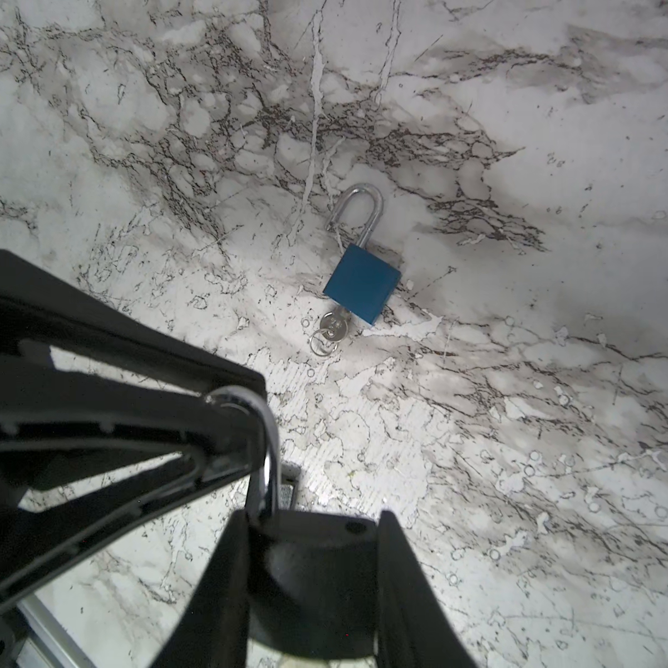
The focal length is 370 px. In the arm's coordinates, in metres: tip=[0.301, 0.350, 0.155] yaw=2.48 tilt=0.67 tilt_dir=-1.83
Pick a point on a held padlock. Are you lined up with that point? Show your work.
Held padlock: at (310, 583)
Going straight down, the gripper lands at: (317, 533)
Error right in the image ≈ 0.001 m
Error up in the image ≈ -0.007 m
Image right, in the arm's axes = (cos(yaw), sin(yaw)) = (cos(2.48), sin(2.48)) = (-0.789, 0.614)
Image up, in the arm's axes = (-sin(yaw), cos(yaw)) = (-0.614, -0.789)
Move = error right × image right + error up × image up = 0.001 × (-0.789, 0.614) + (-0.007) × (-0.614, -0.789) = (0.004, 0.006) m
New position = tip + move = (0.301, 0.350) + (0.004, 0.006) = (0.305, 0.356) m
Length of the move = √(0.004² + 0.006²) = 0.007 m
Lined up (within 0.02 m)? 0.007 < 0.02, so yes
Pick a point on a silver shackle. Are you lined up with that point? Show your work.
Silver shackle: at (271, 457)
Going straight down, the gripper lands at: (317, 533)
Error right in the image ≈ -0.011 m
Error up in the image ≈ 0.018 m
Image right, in the arm's axes = (cos(yaw), sin(yaw)) = (cos(2.48), sin(2.48)) = (-0.789, 0.614)
Image up, in the arm's axes = (-sin(yaw), cos(yaw)) = (-0.614, -0.789)
Move = error right × image right + error up × image up = -0.011 × (-0.789, 0.614) + 0.018 × (-0.614, -0.789) = (-0.002, -0.021) m
New position = tip + move = (0.301, 0.350) + (-0.002, -0.021) = (0.299, 0.329) m
Length of the move = √((-0.002)² + (-0.021)²) = 0.021 m
Lined up (within 0.02 m)? 0.021 ≥ 0.02, so no
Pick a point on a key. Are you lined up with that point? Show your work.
Key: at (334, 330)
Going straight down, the gripper lands at: (317, 533)
Error right in the image ≈ -0.029 m, after correcting for the viewing angle (in raw pixels, the point is right of the landing spot)
Error up in the image ≈ 0.063 m
Image right, in the arm's axes = (cos(yaw), sin(yaw)) = (cos(2.48), sin(2.48)) = (-0.789, 0.614)
Image up, in the arm's axes = (-sin(yaw), cos(yaw)) = (-0.614, -0.789)
Move = error right × image right + error up × image up = -0.029 × (-0.789, 0.614) + 0.063 × (-0.614, -0.789) = (-0.016, -0.068) m
New position = tip + move = (0.301, 0.350) + (-0.016, -0.068) = (0.285, 0.282) m
Length of the move = √((-0.016)² + (-0.068)²) = 0.070 m
Lined up (within 0.02 m)? 0.070 ≥ 0.02, so no
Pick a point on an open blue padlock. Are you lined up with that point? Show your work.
Open blue padlock: at (361, 284)
Going straight down, the gripper lands at: (317, 533)
Error right in the image ≈ -0.010 m, after correcting for the viewing angle (in raw pixels, the point is right of the landing spot)
Error up in the image ≈ 0.089 m
Image right, in the arm's axes = (cos(yaw), sin(yaw)) = (cos(2.48), sin(2.48)) = (-0.789, 0.614)
Image up, in the arm's axes = (-sin(yaw), cos(yaw)) = (-0.614, -0.789)
Move = error right × image right + error up × image up = -0.010 × (-0.789, 0.614) + 0.089 × (-0.614, -0.789) = (-0.047, -0.076) m
New position = tip + move = (0.301, 0.350) + (-0.047, -0.076) = (0.254, 0.274) m
Length of the move = √((-0.047)² + (-0.076)²) = 0.089 m
Lined up (within 0.02 m)? 0.089 ≥ 0.02, so no
